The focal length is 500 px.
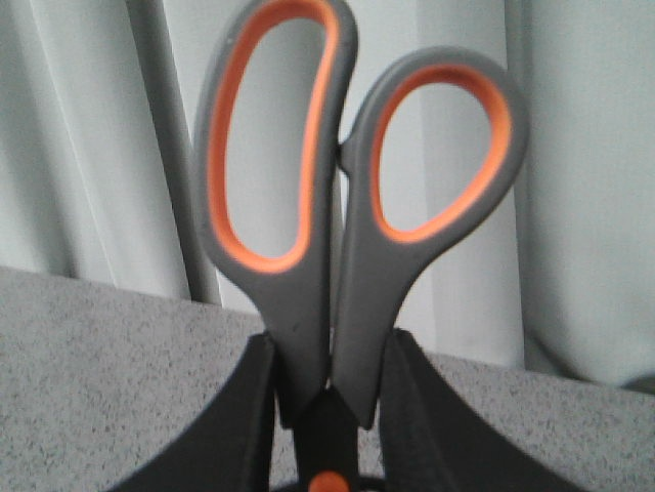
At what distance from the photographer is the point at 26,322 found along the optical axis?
0.422 m

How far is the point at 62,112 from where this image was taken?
38.7cm

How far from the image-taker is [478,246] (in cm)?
32.7

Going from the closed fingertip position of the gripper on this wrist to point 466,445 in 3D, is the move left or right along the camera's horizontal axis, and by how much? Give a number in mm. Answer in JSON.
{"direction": "right", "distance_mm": 18}

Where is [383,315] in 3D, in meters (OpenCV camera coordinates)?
(0.011, 0.017, 0.109)

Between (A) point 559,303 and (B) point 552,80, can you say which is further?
(A) point 559,303

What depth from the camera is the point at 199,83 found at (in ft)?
1.122

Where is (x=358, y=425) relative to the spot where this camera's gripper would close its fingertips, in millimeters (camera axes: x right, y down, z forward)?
(6, 12, -2)

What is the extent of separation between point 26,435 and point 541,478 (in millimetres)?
334

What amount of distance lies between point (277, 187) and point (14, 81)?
0.279 metres

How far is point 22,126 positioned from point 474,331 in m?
0.440

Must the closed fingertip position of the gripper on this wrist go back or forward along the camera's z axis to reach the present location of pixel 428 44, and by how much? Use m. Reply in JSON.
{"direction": "forward", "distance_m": 0.168}

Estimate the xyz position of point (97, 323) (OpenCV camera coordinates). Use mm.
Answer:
(-192, 72, 416)

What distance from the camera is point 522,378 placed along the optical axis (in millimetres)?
333

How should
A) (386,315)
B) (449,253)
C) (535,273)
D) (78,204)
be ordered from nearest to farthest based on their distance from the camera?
(386,315)
(449,253)
(535,273)
(78,204)

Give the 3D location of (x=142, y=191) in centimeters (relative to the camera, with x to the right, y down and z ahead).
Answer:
(-15.4, -3.6, 41.1)

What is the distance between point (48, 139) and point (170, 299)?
19.9cm

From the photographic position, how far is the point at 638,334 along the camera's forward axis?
1.136ft

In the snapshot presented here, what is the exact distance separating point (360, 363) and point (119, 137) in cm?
34.6

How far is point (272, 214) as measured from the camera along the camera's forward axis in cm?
39.1

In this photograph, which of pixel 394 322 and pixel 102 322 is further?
pixel 102 322

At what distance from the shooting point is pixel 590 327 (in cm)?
35.8

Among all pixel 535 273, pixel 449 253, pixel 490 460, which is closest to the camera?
pixel 490 460

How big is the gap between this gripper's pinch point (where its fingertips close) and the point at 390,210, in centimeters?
23.0

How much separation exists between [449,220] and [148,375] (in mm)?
302

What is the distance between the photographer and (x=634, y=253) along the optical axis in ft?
1.066

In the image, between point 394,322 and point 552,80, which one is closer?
point 394,322
